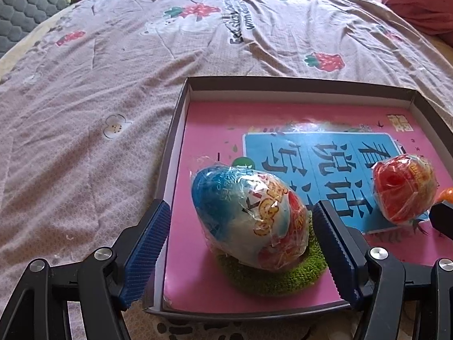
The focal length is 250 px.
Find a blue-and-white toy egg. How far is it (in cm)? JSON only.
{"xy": [248, 221], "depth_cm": 11.0}
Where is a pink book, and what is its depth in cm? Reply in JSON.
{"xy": [216, 136], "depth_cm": 23.5}
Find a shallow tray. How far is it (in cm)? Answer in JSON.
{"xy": [308, 87], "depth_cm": 27.3}
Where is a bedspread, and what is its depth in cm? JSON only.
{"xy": [46, 124], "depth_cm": 22.6}
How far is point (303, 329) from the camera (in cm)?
11.9
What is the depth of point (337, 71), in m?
0.344
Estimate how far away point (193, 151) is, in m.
0.220
